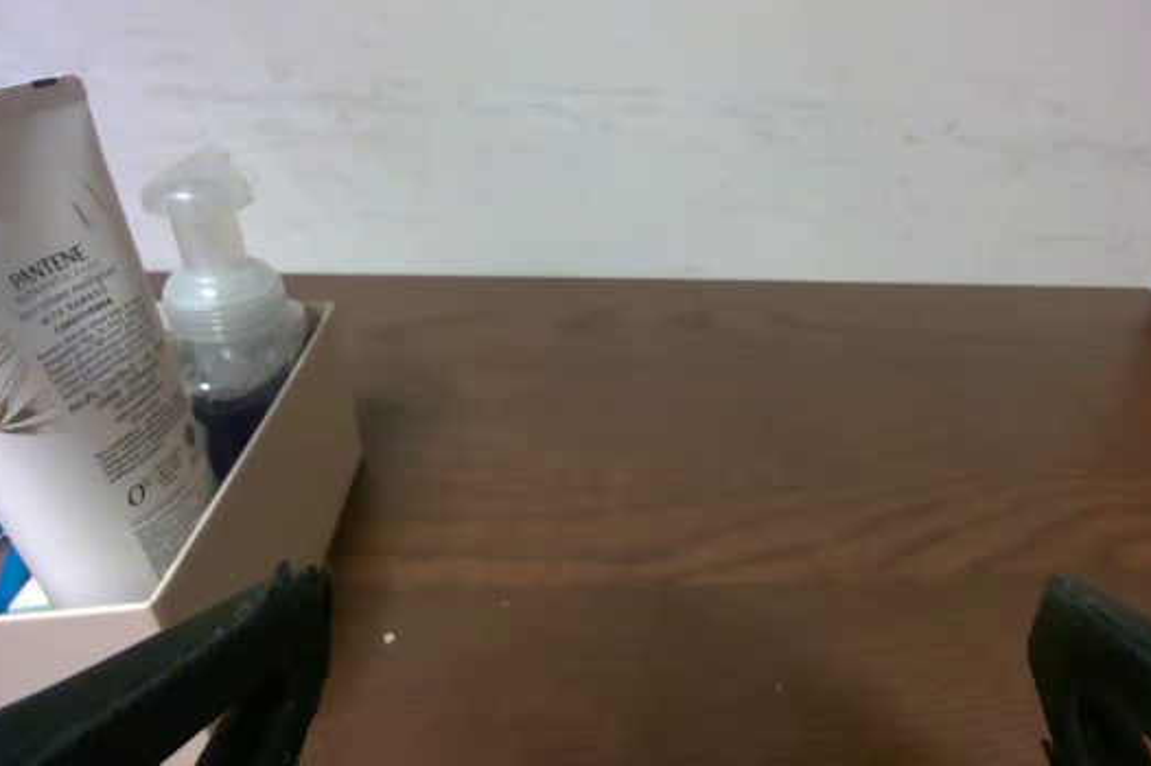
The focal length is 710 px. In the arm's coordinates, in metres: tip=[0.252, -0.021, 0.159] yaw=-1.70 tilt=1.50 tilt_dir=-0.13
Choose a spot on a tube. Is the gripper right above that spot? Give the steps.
Tube: pixel (99, 478)
Spot straight below the gripper: below the image
Offset right in the image ≈ -0.156 m
Offset up in the image ≈ 0.084 m
Image right, in the arm's axes = (cos(yaw), sin(yaw)) = (cos(-1.70), sin(-1.70)) = (-0.129, -0.992)
Image up, in the arm's axes = (-sin(yaw), cos(yaw)) = (0.992, -0.129)
Move = offset right × image right + offset up × image up = -0.156 × (-0.129, -0.992) + 0.084 × (0.992, -0.129) = (0.103, 0.144) m
New position = tip + move = (0.252, -0.021) + (0.103, 0.144) = (0.355, 0.123) m
Length of the move = √(0.103² + 0.144²) = 0.177 m
Lined up (within 0.02 m)? 0.177 ≥ 0.02, so no
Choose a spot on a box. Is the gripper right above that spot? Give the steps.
Box: pixel (278, 502)
Spot straight below the gripper: below the image
Offset right in the image ≈ -0.153 m
Offset up in the image ≈ 0.145 m
Image right, in the arm's axes = (cos(yaw), sin(yaw)) = (cos(-1.70), sin(-1.70)) = (-0.129, -0.992)
Image up, in the arm's axes = (-sin(yaw), cos(yaw)) = (0.992, -0.129)
Move = offset right × image right + offset up × image up = -0.153 × (-0.129, -0.992) + 0.145 × (0.992, -0.129) = (0.164, 0.133) m
New position = tip + move = (0.252, -0.021) + (0.164, 0.133) = (0.416, 0.112) m
Length of the move = √(0.164² + 0.133²) = 0.211 m
Lined up (within 0.02 m)? 0.211 ≥ 0.02, so no
